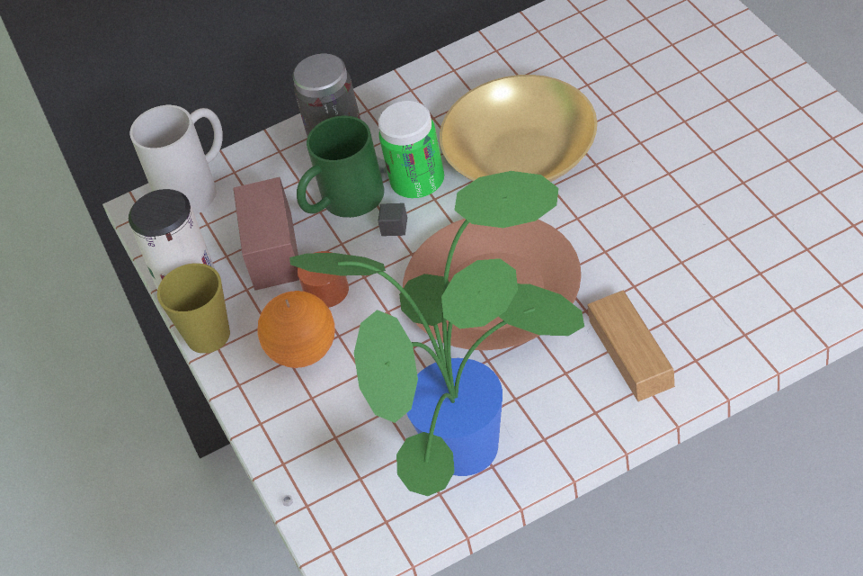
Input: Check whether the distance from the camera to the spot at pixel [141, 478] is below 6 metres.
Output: yes
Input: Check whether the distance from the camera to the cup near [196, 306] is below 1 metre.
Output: no
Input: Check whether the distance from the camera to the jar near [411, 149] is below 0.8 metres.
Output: no
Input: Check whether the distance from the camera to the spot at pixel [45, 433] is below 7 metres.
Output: yes
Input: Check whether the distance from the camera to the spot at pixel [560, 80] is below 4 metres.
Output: yes
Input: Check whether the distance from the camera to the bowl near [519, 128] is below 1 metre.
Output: no
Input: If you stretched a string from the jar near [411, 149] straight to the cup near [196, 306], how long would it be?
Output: 0.28 metres
